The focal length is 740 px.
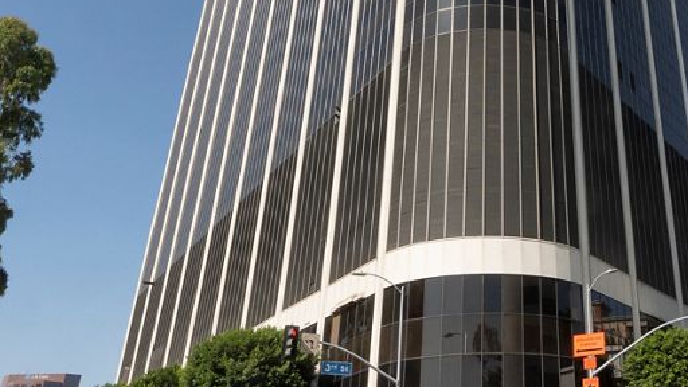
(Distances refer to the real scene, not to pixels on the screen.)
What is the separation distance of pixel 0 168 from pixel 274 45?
182 ft

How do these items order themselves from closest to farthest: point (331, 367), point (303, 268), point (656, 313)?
point (331, 367) → point (656, 313) → point (303, 268)

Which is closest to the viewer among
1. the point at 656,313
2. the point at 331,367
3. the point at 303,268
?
the point at 331,367

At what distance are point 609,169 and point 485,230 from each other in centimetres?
1193

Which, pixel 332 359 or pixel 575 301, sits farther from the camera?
pixel 332 359

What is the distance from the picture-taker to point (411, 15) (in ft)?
156

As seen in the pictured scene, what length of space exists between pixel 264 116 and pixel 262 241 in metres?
15.9

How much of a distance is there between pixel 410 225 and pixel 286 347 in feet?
41.7

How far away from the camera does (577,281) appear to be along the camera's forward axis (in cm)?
4044

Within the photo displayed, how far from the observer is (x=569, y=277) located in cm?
4009

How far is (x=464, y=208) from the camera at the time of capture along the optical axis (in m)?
41.0

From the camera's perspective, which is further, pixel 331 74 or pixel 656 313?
pixel 331 74

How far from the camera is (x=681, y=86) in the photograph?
63.5 meters

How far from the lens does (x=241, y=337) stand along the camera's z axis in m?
47.8

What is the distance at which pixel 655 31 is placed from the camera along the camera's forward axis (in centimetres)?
6073

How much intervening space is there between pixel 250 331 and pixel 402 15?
70.4 ft

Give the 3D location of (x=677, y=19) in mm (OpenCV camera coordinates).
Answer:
(33158, -17135, 67233)

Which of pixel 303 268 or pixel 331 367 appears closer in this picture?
pixel 331 367

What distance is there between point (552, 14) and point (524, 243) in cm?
1586

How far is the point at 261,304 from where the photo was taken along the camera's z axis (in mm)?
65592

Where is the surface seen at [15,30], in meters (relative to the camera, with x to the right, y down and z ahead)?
(-10.42, -5.61, 27.38)

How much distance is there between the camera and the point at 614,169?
47.0 m

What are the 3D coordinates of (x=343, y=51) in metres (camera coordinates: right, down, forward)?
(0.13, -11.07, 58.22)
